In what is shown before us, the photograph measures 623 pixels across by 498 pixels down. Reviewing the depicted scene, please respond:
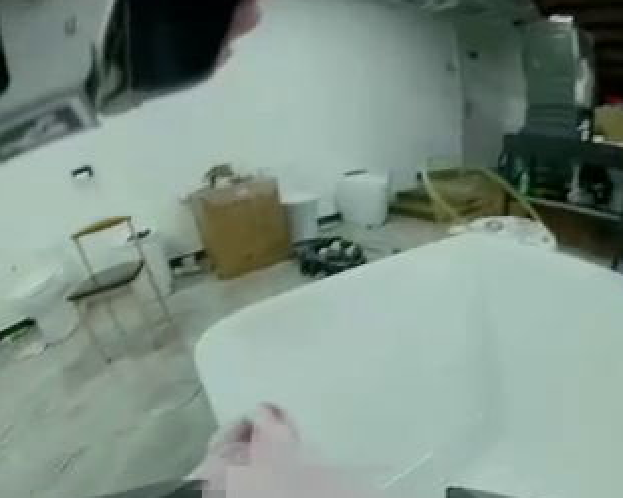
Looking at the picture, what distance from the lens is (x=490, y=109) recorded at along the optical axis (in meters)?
4.09

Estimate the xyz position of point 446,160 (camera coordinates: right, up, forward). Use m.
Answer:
(1.800, 1.274, 4.066)

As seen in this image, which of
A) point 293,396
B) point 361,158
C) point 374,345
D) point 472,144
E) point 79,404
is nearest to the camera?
point 293,396

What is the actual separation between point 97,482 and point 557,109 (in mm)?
3886

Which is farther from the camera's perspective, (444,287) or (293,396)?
(444,287)

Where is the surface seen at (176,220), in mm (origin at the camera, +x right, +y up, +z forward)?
(-1222, 294, 2749)

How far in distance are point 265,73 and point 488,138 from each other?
3.26 meters

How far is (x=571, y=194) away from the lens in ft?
6.57

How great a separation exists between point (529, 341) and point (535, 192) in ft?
7.93

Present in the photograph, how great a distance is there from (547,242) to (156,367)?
1.78 m

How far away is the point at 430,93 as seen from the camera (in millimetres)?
3732

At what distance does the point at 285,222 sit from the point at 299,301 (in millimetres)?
1933

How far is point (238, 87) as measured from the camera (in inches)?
110.04

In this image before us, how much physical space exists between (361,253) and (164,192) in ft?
6.03

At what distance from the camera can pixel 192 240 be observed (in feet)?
9.33

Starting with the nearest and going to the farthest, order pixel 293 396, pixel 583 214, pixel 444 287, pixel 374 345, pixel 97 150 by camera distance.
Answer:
pixel 293 396, pixel 374 345, pixel 444 287, pixel 583 214, pixel 97 150

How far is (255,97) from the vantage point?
9.423ft

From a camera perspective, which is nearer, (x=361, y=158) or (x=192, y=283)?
(x=192, y=283)

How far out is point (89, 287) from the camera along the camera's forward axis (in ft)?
4.44

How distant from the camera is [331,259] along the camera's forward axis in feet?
6.46

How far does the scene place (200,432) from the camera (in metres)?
0.94

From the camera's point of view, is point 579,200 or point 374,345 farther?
point 579,200

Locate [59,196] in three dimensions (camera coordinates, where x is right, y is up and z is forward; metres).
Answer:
(-2.099, 0.565, 2.262)
